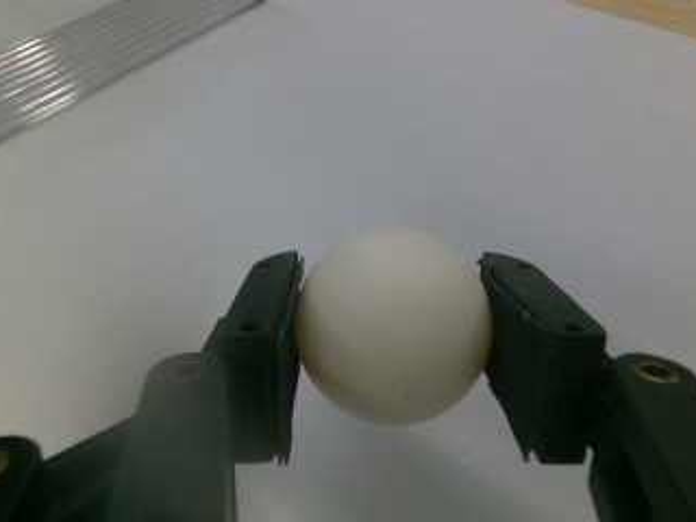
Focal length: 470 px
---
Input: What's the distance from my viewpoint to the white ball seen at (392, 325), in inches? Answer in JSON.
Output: {"result_in": 3.1}
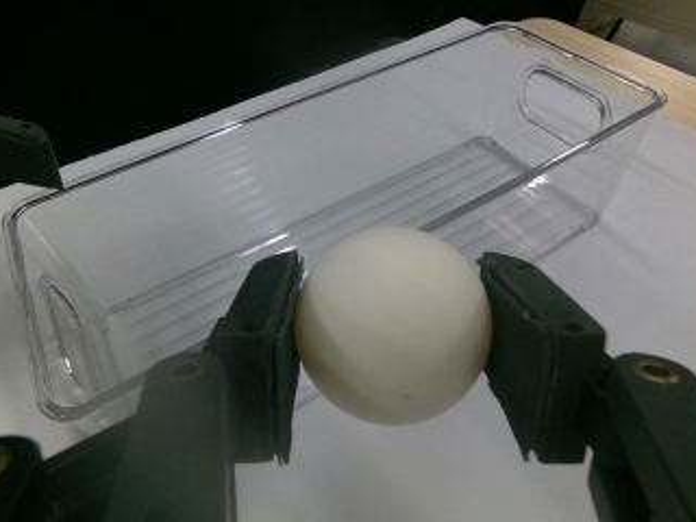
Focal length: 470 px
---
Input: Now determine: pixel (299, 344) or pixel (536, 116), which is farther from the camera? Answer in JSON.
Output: {"result": "pixel (536, 116)"}
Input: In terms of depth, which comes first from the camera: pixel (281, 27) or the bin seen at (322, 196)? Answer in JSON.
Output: {"result": "bin seen at (322, 196)"}
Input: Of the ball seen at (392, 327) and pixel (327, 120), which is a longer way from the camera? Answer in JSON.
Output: {"result": "pixel (327, 120)"}
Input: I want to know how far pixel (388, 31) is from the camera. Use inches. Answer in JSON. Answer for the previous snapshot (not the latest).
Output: {"result_in": 12.1}
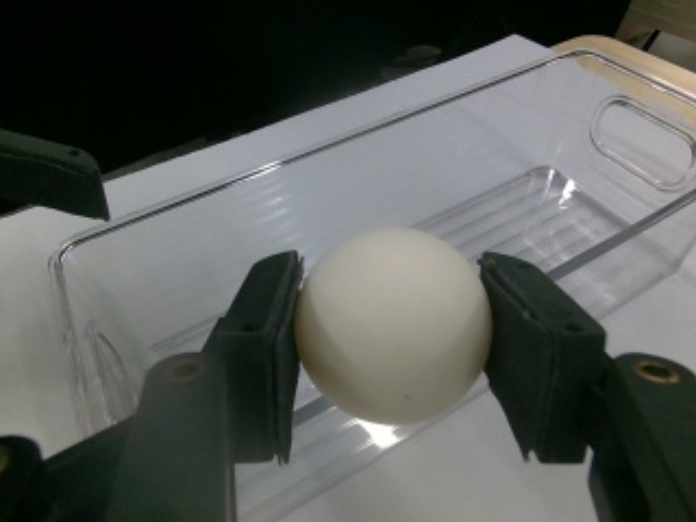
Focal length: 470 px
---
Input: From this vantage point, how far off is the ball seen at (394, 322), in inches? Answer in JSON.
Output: {"result_in": 3.3}
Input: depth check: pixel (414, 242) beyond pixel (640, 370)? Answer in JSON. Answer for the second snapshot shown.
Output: {"result": true}
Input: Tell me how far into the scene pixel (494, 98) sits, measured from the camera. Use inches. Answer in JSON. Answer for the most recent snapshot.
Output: {"result_in": 8.9}
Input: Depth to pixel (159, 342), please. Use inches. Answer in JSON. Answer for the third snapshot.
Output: {"result_in": 8.7}
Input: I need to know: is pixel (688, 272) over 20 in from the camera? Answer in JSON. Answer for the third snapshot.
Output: {"result": false}
